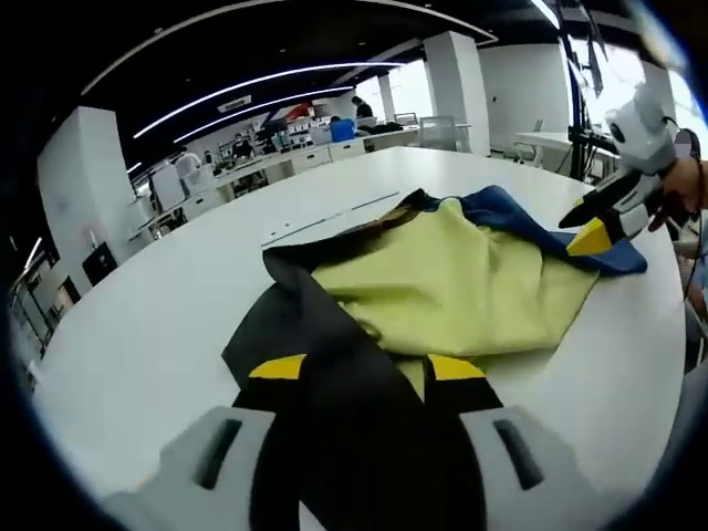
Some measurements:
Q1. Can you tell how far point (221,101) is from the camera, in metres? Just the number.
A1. 3.592

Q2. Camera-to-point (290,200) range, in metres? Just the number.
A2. 0.573

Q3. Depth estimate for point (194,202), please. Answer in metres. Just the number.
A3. 1.581

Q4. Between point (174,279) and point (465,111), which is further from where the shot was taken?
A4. point (465,111)

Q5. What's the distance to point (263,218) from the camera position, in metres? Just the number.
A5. 0.509

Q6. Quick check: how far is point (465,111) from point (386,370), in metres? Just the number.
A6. 4.509

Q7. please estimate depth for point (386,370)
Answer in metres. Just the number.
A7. 0.130

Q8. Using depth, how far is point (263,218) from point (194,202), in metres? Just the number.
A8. 1.681

